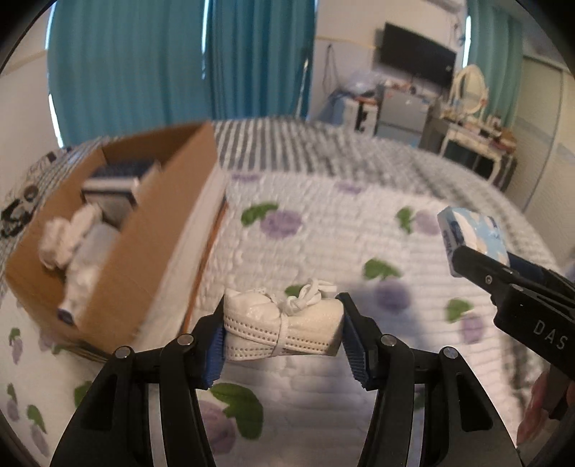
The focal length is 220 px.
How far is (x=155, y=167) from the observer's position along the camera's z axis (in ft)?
0.608

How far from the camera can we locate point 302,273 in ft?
0.690

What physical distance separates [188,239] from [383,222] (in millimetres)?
218

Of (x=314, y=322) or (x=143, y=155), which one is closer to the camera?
(x=314, y=322)

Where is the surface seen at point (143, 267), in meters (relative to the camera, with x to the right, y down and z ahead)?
(-0.079, 0.015, 0.106)

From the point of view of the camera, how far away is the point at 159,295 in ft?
0.391

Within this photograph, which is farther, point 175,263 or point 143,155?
point 143,155

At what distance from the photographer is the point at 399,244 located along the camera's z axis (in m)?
0.237

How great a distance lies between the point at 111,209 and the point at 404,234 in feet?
1.105

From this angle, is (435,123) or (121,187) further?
(435,123)

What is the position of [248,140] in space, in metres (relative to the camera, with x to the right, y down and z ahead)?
(-0.070, -0.190, 0.386)

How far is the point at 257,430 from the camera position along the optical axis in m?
0.109

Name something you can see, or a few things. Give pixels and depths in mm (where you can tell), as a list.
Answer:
- open cardboard box [119,230]
- tissue pack [474,234]: 121 mm

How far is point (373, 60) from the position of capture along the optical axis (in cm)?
127.6

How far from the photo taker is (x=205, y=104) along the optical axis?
1625 mm

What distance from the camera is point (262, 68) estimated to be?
1.512m

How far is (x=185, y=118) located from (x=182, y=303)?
1.733 m

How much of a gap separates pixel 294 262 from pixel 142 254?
0.473ft
